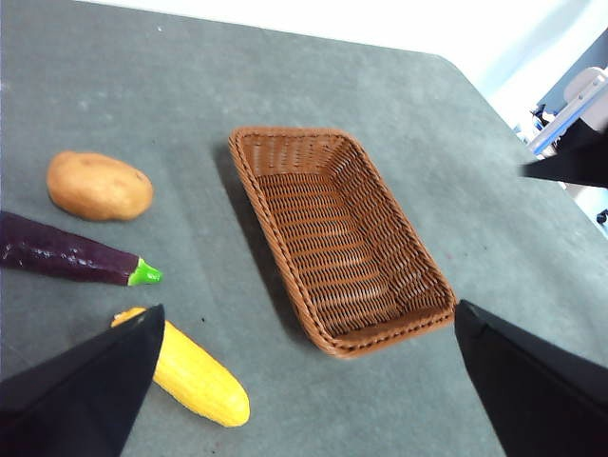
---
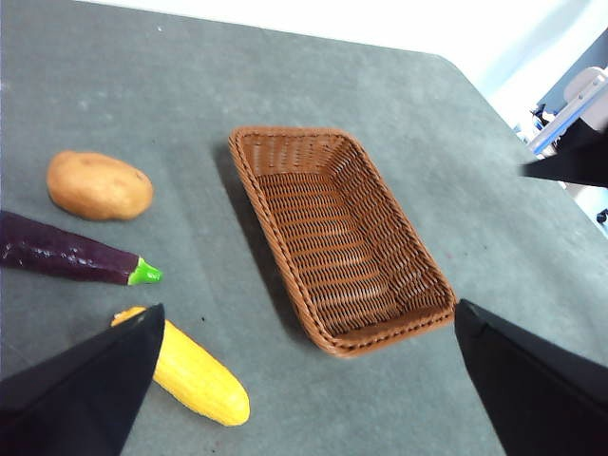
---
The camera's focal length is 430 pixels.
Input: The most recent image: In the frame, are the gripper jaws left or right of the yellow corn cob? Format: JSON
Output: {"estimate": "right"}
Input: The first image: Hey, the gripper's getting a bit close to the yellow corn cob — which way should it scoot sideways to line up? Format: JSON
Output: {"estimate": "left"}
